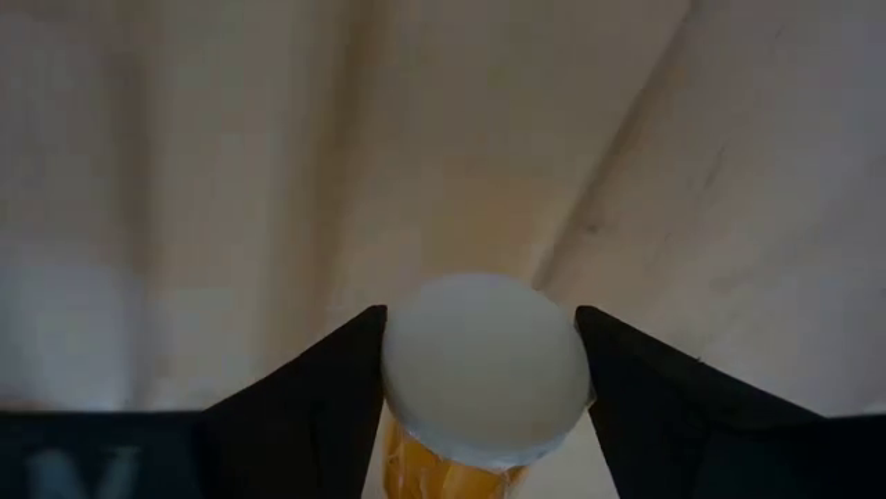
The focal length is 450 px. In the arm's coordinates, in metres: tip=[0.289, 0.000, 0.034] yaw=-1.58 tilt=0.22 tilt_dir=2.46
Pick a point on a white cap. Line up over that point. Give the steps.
White cap: pixel (485, 361)
Going straight down, the gripper lands at: (487, 331)
Gap right in the image ≈ 0.000 m
Gap up in the image ≈ 0.006 m (measured in the arm's xy plane; from this camera angle, the point appears below the landing spot)
Image right, in the arm's axes = (cos(yaw), sin(yaw)) = (cos(-1.58), sin(-1.58)) = (-0.009, -1.000)
Image up, in the arm's axes = (-sin(yaw), cos(yaw)) = (1.000, -0.009)
Move = gap right × image right + gap up × image up = 0.000 × (-0.009, -1.000) + 0.006 × (1.000, -0.009) = (0.006, 0.000) m
Target = tip + move = (0.289, 0.000) + (0.006, 0.000) = (0.295, 0.000) m
Length of the move = √(0.006² + 0.000²) = 0.006 m
Lined up already (within 0.02 m)? 0.006 < 0.02, so yes
